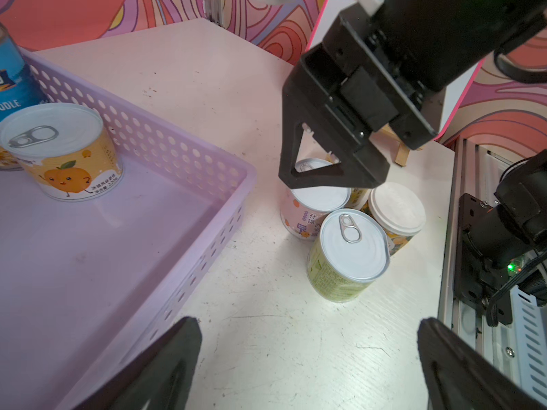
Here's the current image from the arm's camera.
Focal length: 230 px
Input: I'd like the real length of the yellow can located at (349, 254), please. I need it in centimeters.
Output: 9.2 cm
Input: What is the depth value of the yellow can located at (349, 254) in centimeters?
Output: 22.0 cm
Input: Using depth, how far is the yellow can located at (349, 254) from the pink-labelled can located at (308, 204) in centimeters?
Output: 6.3 cm
